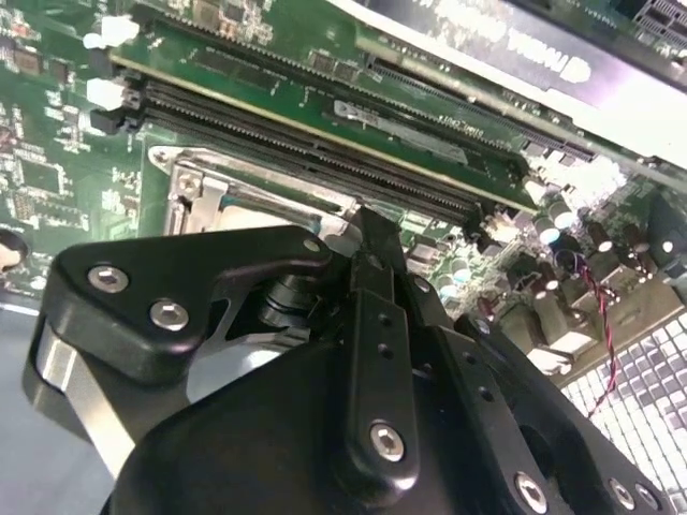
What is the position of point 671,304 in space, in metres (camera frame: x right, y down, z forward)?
(0.137, 0.021, 0.175)

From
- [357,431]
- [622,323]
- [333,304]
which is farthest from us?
[622,323]

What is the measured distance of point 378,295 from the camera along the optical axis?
0.101 metres

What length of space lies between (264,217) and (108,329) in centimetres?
11.3

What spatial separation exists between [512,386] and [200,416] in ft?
0.248

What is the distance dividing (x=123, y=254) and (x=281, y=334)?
4.6 cm

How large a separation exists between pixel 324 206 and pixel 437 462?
0.405 ft

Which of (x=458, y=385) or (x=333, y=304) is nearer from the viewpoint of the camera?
(x=458, y=385)

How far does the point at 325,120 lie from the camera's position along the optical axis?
0.126 metres

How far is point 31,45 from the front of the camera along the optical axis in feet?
0.449

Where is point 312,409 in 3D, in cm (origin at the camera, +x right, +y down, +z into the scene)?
(-0.5, 2.7, 7.3)

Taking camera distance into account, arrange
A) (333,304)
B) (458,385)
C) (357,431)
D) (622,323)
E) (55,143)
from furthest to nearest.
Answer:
(622,323), (55,143), (333,304), (458,385), (357,431)

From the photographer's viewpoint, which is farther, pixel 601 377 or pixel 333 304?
pixel 601 377

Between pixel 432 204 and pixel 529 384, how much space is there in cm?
9.0

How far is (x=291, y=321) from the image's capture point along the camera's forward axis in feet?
0.367

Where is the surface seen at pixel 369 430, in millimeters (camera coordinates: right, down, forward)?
(4, 27, 64)

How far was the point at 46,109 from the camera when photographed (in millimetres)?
153

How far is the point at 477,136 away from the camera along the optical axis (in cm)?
15.8

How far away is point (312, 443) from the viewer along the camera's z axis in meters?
0.067

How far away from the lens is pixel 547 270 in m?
0.201

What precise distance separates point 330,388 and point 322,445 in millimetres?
12

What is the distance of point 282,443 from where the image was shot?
65mm

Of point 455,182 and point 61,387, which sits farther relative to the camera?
point 455,182
